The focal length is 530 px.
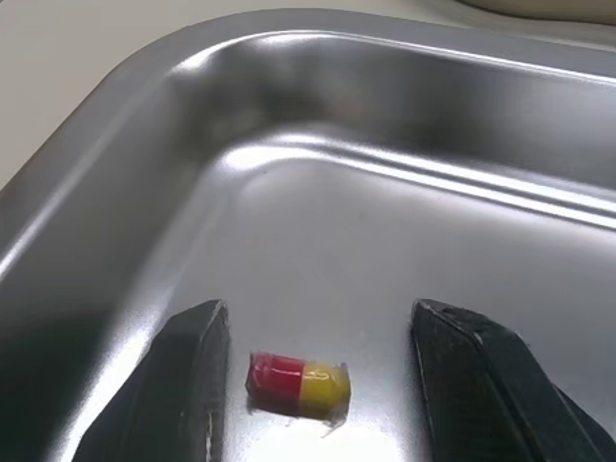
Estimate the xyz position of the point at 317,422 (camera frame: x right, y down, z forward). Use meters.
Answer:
(0.002, 0.034, 0.092)

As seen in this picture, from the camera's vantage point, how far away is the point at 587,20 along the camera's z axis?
0.557 ft

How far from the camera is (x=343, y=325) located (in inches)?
4.11

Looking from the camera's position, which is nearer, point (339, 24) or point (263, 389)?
point (263, 389)

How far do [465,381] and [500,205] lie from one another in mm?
59

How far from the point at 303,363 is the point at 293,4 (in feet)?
0.42

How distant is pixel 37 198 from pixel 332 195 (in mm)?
63

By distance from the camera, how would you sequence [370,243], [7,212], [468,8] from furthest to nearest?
1. [468,8]
2. [370,243]
3. [7,212]

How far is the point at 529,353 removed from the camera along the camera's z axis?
72 mm

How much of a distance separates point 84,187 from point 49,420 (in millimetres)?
42

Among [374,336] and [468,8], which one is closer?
[374,336]

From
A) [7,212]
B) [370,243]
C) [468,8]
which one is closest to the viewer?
[7,212]

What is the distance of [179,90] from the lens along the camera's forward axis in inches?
4.72

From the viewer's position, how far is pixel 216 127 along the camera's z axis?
130 millimetres

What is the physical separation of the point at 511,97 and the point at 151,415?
103mm

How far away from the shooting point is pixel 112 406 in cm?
6.5

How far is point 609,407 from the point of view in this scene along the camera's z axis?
0.09 metres

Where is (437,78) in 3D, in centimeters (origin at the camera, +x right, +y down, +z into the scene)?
(2.9, -3.4, 12.4)

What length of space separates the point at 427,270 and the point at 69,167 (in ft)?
0.24

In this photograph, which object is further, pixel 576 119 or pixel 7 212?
pixel 576 119

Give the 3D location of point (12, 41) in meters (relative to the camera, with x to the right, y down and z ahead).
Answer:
(-0.096, -0.062, 0.170)

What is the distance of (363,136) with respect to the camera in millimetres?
133

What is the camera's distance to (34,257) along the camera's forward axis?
0.289ft
